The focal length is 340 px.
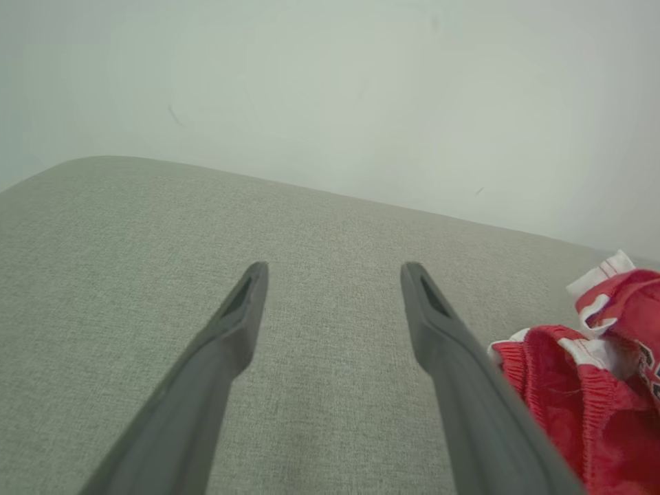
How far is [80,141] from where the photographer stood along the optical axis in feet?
1.870

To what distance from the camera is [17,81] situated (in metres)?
0.516

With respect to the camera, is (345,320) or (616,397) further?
(345,320)

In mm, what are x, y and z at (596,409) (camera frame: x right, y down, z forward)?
(131, 80, 161)

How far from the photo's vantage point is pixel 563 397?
18.5cm

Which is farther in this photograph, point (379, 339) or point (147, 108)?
point (147, 108)

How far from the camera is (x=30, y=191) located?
32.5 centimetres

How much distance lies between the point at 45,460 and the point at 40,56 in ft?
2.065

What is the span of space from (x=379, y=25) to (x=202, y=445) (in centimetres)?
57.0

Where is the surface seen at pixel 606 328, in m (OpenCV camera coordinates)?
(0.148, 0.044, 0.176)

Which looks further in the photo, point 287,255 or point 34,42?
point 34,42

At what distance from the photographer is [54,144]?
0.570 metres

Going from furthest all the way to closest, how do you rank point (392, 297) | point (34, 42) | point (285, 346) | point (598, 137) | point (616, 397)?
point (598, 137), point (34, 42), point (392, 297), point (285, 346), point (616, 397)

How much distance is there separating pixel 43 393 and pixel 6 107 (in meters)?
0.632

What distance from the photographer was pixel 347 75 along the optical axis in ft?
1.711

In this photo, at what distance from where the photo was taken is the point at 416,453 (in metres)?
0.186

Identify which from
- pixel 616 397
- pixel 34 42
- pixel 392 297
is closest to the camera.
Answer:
pixel 616 397

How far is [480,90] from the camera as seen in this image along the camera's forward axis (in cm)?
53.2

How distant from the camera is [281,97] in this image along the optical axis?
0.537m

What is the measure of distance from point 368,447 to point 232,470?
72 mm

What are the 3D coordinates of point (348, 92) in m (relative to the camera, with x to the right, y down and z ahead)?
(0.030, -0.252, 0.534)

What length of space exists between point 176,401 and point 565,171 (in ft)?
2.399

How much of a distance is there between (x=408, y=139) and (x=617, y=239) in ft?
1.656
